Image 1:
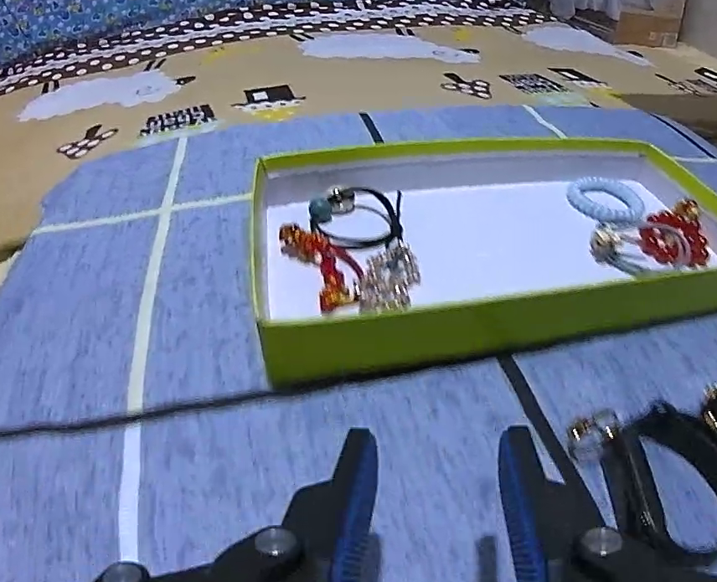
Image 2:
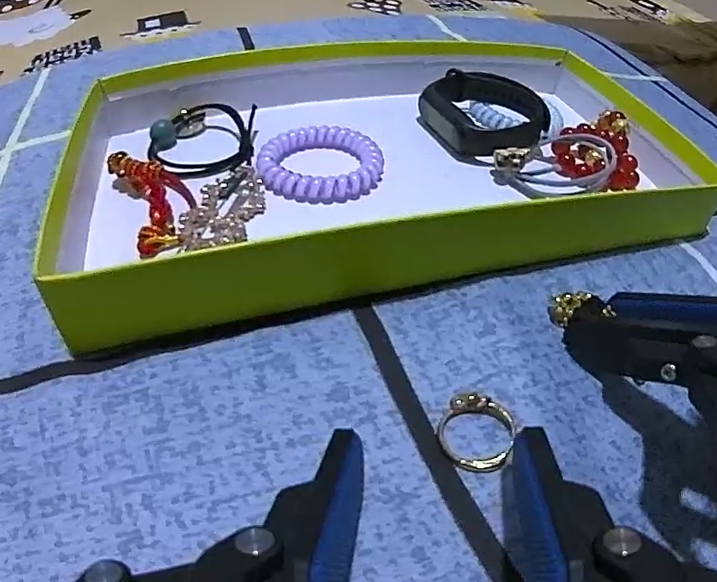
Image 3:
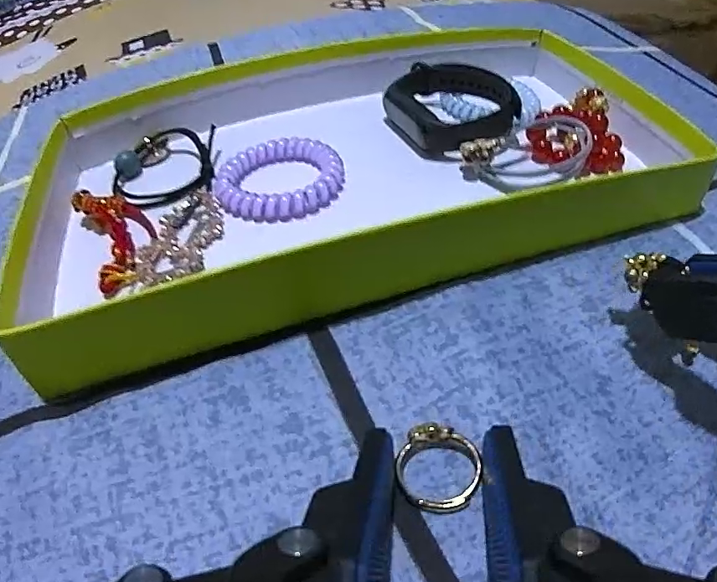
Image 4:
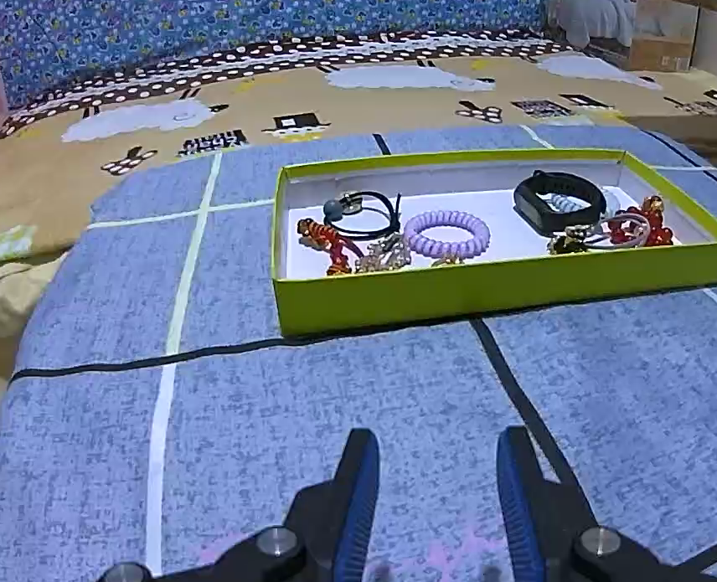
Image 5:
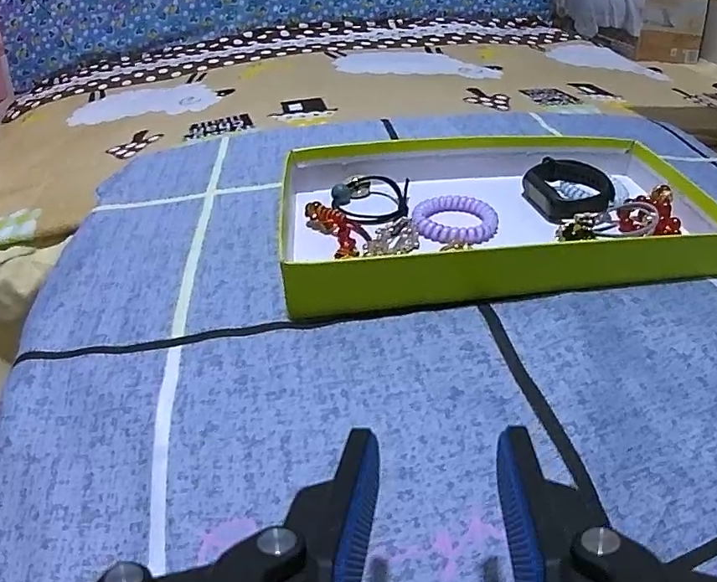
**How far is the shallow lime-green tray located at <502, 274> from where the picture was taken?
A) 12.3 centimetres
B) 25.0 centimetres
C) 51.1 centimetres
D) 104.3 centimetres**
B) 25.0 centimetres

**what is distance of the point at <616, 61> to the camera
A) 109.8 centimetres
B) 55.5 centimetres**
A) 109.8 centimetres

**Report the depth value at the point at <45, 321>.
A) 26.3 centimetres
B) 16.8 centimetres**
A) 26.3 centimetres

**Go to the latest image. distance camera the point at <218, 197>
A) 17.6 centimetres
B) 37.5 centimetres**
B) 37.5 centimetres

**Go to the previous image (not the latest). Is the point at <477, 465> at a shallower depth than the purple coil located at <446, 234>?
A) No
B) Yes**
B) Yes

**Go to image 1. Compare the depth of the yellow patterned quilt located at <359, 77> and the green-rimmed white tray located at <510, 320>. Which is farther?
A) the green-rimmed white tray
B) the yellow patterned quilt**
B) the yellow patterned quilt

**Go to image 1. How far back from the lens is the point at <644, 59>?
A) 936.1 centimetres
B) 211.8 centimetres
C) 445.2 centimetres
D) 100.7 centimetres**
D) 100.7 centimetres

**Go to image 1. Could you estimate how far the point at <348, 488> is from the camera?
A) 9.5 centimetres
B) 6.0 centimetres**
A) 9.5 centimetres

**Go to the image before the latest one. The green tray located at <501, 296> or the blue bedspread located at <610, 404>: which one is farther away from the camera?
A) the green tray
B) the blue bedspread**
A) the green tray

